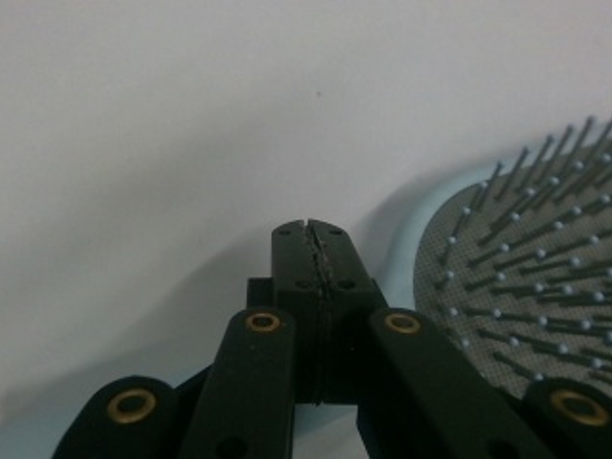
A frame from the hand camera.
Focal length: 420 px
Going straight from the spot at pixel (458, 69) to the hairbrush at (572, 278) covers 3.1 inches.
The z-distance from the camera to the hairbrush at (572, 278) is 5.2 inches.
The photo places the spot at pixel (308, 316) at a depth of 3.1 inches.
In this image, the depth of the spot at pixel (431, 186) is roughly 5.4 inches.
Looking through the camera, the spot at pixel (127, 354) is about 4.4 inches away.
Depth comparison of the spot at pixel (458, 69) and the spot at pixel (280, 337): the farther is the spot at pixel (458, 69).
The distance from the camera to the spot at pixel (500, 213) is 5.4 inches.
From the spot at pixel (280, 337) to the spot at pixel (127, 354) it is 2.6 inches.
